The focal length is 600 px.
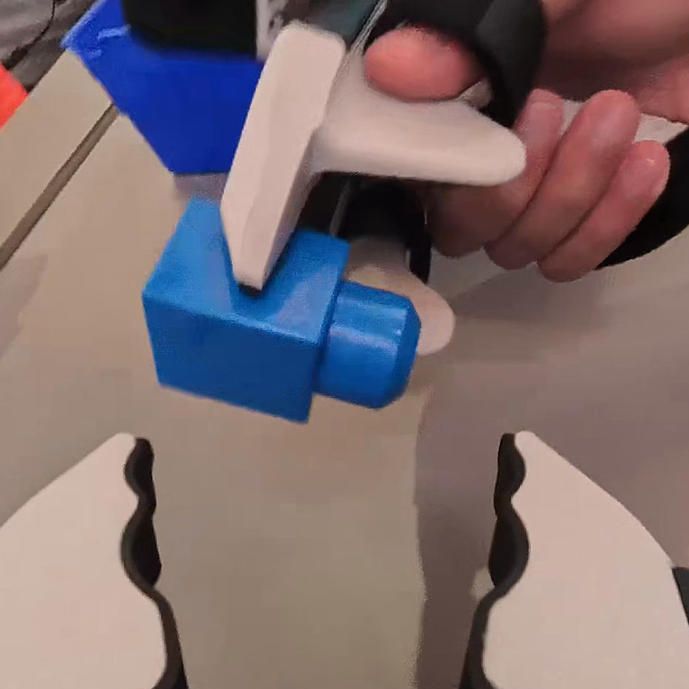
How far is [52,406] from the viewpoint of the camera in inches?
14.50

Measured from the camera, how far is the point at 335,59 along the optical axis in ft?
0.461

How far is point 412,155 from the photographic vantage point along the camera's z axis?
0.454 ft

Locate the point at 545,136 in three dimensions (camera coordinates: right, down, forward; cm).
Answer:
(5.4, -5.3, 18.0)

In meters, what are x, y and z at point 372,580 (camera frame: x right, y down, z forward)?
(0.011, 0.097, 0.228)

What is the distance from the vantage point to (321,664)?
0.693ft

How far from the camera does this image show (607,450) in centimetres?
23.5

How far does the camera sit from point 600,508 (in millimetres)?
97

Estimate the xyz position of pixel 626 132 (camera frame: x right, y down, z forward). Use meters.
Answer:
(0.075, -0.053, 0.177)

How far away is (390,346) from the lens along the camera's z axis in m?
0.131

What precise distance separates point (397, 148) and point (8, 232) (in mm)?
498

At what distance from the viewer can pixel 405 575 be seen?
22.5 cm

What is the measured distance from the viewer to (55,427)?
0.355 meters
